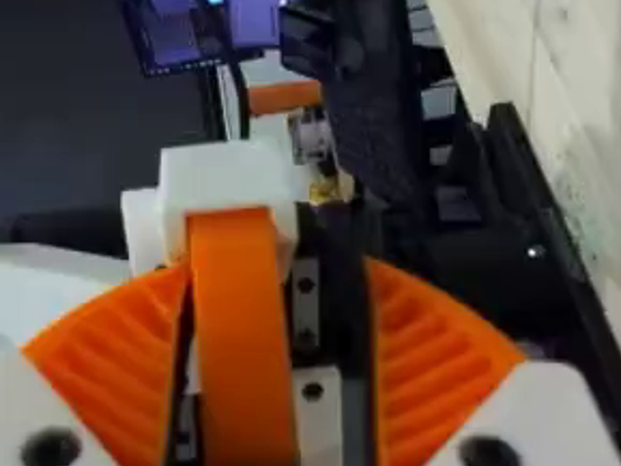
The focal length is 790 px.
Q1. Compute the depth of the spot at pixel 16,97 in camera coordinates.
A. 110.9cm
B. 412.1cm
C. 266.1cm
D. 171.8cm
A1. C

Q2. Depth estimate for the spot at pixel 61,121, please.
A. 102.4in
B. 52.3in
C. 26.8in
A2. A

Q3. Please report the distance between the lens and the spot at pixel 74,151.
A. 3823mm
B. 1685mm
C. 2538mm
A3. C

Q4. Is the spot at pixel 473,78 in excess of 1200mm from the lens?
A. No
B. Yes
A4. A

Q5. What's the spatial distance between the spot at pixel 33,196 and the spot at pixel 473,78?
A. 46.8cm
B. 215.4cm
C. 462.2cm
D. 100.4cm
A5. B

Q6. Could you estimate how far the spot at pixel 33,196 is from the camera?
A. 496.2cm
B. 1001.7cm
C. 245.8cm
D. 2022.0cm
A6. C

